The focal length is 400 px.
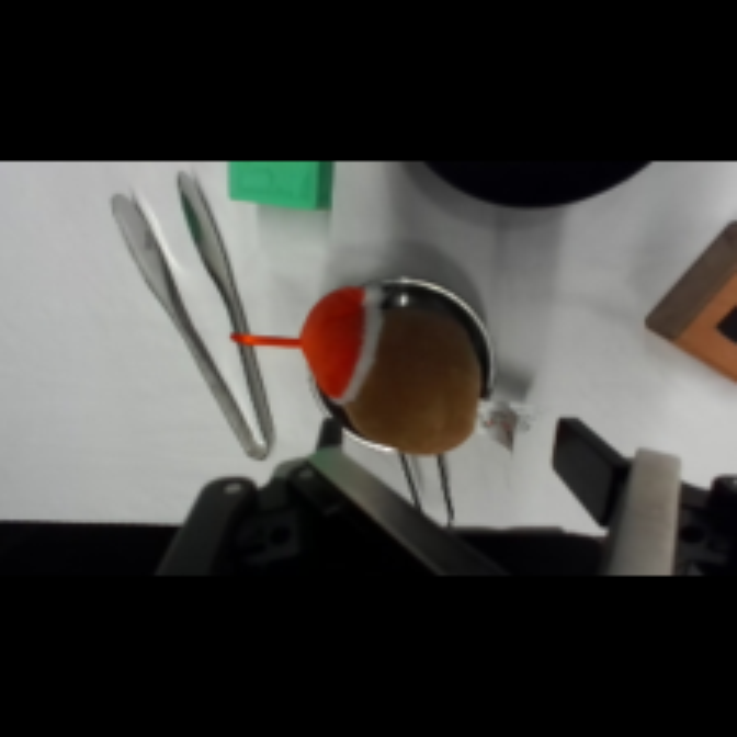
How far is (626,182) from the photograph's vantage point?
0.893 ft

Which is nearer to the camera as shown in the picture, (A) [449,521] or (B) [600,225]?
(B) [600,225]

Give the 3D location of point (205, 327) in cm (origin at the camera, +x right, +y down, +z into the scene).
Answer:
(-13.8, -3.9, 33.4)

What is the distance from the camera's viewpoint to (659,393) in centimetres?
32.1

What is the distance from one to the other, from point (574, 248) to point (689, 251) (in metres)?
0.080

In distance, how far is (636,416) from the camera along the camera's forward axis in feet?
1.080

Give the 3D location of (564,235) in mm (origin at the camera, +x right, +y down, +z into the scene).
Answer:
(140, -100, 287)

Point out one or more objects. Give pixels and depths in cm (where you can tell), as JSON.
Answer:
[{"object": "potato", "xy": [419, 383]}, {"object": "silver pan", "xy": [478, 337], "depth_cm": 28.2}]

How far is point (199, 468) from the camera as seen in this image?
15.21 inches

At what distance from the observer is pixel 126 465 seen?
0.392 metres

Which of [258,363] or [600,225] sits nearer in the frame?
[600,225]

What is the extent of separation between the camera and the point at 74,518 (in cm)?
42.2

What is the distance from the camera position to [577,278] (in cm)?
29.6

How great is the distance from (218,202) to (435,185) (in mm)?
161

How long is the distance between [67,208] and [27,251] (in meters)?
0.054

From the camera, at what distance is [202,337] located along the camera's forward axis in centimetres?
33.8

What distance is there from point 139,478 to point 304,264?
275 mm
